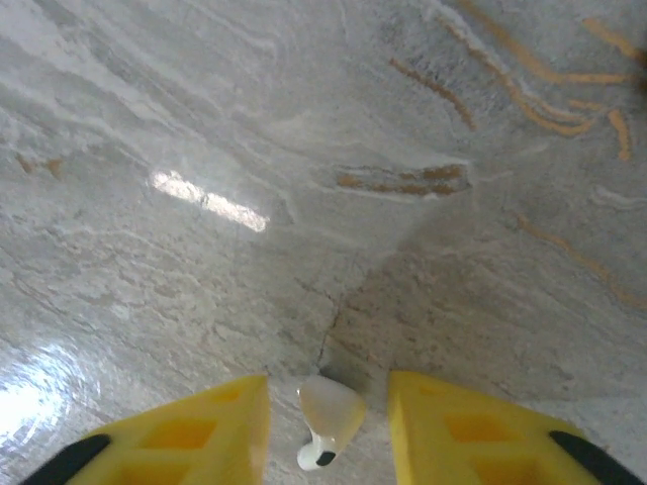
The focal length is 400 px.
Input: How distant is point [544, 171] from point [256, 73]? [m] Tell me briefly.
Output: The estimated distance from point [544, 171] to point [256, 73] is 0.054 m.
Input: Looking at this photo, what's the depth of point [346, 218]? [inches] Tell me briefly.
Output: Measured from the camera, point [346, 218] is 3.1 in away.
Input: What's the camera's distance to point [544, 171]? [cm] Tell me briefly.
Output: The z-distance from the camera to point [544, 171] is 6.8 cm.
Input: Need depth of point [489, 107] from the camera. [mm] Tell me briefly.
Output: From the viewpoint of this photo, point [489, 107] is 66 mm away.
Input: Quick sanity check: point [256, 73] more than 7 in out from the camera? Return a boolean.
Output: false
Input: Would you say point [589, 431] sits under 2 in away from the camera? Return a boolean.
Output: false
